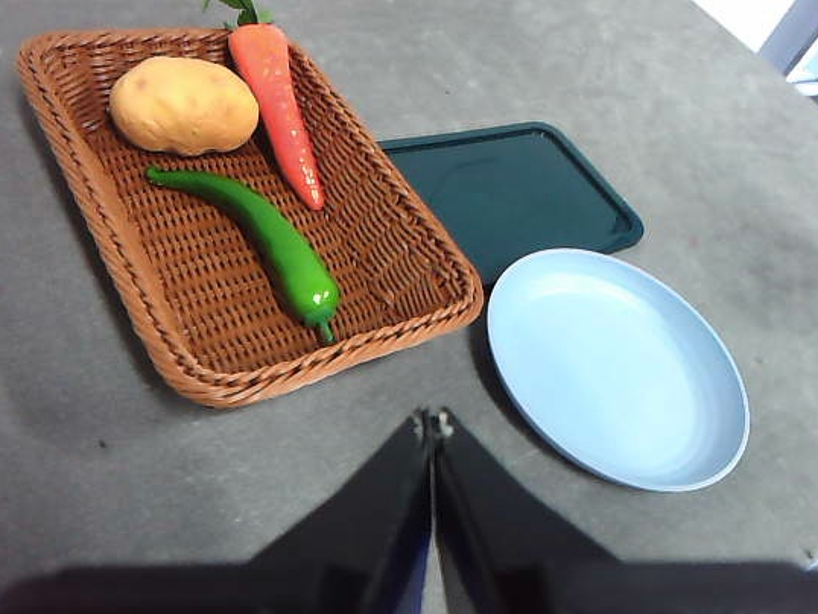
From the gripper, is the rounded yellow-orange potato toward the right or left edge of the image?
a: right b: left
b
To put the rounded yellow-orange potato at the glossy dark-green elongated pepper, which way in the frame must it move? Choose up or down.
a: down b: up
a
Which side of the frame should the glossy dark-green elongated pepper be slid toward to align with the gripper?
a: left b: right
b
